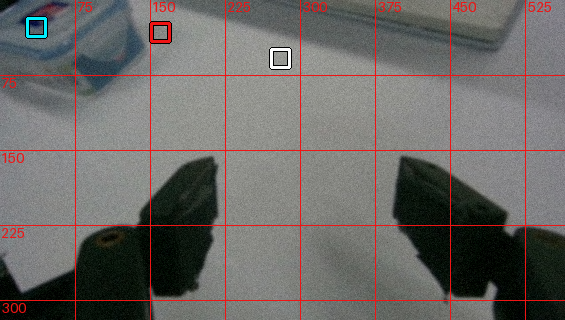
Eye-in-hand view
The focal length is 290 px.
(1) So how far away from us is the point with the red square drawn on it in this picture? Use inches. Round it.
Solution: About 12 inches
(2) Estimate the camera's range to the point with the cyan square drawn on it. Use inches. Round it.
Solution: About 9 inches
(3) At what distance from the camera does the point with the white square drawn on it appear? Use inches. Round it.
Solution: About 9 inches
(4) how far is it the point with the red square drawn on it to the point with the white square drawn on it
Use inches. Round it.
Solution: About 6 inches
